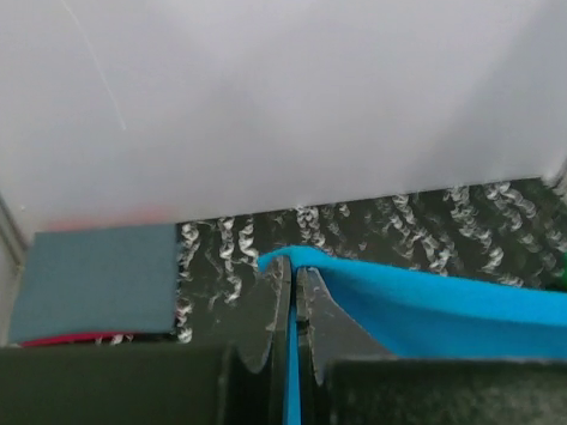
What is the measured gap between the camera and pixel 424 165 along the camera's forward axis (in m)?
0.98

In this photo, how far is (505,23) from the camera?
0.78 m

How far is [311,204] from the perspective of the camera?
3.239ft

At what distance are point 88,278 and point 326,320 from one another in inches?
30.00

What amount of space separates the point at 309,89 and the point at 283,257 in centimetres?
68.3

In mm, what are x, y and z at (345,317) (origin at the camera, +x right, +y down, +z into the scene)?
(13, 21, 94)

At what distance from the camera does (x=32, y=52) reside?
645 mm

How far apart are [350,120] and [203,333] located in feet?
1.49

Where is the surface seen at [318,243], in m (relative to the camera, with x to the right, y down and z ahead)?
(0.068, 0.061, 0.912)

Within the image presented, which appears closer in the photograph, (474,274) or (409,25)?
(409,25)

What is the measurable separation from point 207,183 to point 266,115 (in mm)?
177

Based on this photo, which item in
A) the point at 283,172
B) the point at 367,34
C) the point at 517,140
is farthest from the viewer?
the point at 517,140

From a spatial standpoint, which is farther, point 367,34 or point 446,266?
point 446,266

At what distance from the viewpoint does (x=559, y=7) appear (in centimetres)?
77.6

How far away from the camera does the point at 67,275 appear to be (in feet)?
2.55

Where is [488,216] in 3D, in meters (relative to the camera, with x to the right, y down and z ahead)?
(0.441, 0.008, 0.985)

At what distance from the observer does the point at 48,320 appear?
0.72 m

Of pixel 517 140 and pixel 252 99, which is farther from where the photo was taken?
pixel 517 140

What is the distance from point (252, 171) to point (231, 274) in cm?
19.6

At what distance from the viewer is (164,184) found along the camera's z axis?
2.826ft

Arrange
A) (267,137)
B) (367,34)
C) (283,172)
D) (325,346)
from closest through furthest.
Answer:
(325,346) < (367,34) < (267,137) < (283,172)

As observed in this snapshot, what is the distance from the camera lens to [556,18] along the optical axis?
0.79 meters

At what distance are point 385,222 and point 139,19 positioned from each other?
58.9 cm
